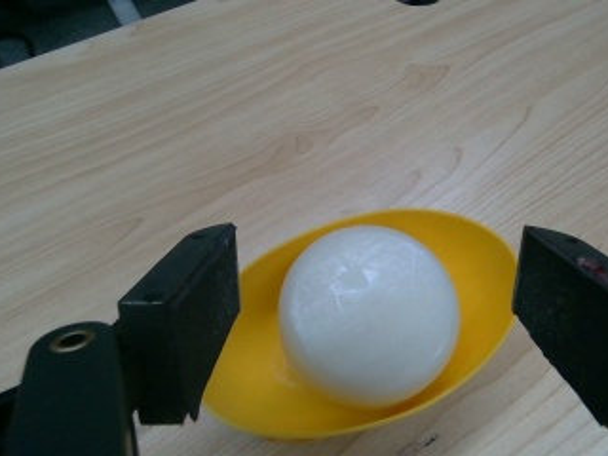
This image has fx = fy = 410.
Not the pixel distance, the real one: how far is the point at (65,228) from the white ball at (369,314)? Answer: About 18.7 cm.
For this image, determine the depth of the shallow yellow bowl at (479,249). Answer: About 16.4 cm.
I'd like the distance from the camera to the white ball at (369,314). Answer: About 13.7 cm.
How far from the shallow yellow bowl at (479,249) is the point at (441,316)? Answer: About 4.2 cm.
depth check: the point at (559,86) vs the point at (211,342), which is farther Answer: The point at (559,86).
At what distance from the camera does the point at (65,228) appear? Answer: About 23.9 cm.
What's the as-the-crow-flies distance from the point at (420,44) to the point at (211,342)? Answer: About 29.3 cm.
